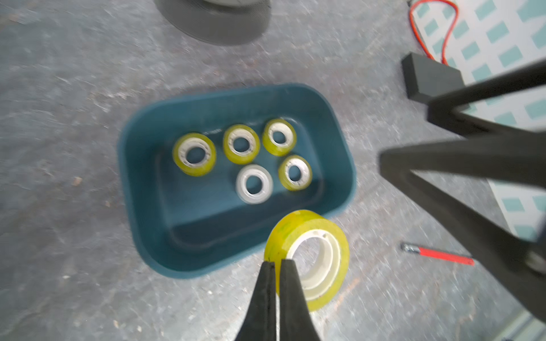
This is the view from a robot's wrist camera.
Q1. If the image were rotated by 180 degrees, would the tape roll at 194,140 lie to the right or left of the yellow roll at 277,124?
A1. Right.

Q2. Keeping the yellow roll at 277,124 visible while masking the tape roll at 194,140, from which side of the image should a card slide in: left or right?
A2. Left.

